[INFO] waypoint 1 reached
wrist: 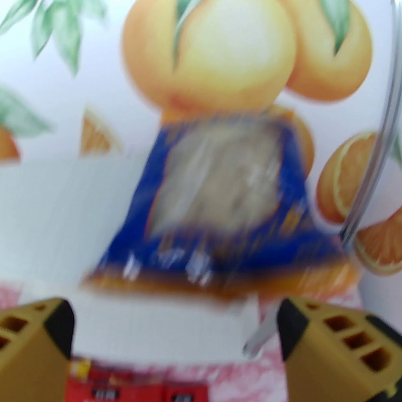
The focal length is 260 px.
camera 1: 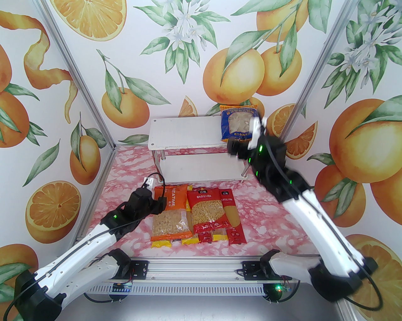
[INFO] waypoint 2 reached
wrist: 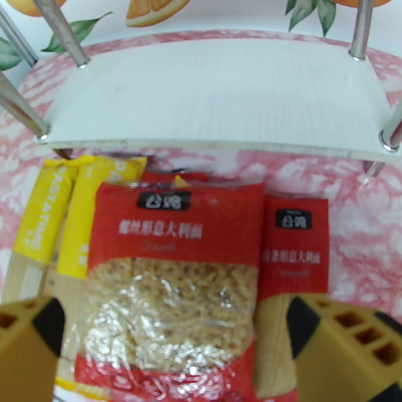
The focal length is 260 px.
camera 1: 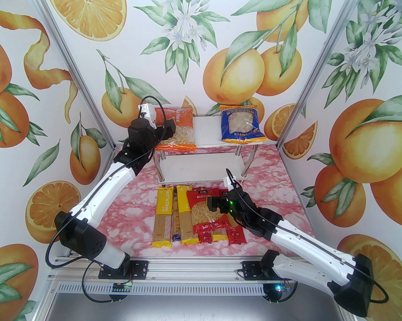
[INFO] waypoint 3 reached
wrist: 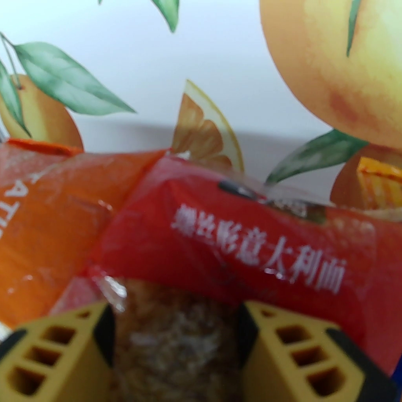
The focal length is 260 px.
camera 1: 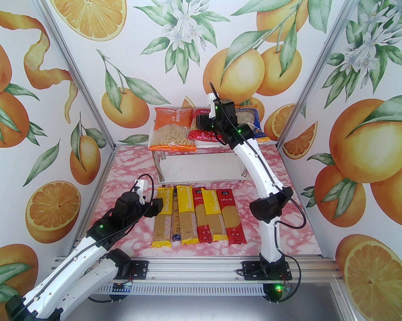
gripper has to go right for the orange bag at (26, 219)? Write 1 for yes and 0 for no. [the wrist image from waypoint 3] 0
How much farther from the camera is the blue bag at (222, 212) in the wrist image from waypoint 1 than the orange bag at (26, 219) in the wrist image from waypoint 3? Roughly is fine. 48 millimetres
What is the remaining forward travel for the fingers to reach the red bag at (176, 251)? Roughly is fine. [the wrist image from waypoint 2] approximately 112 millimetres
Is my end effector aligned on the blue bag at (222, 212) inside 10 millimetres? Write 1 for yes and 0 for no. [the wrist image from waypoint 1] 0
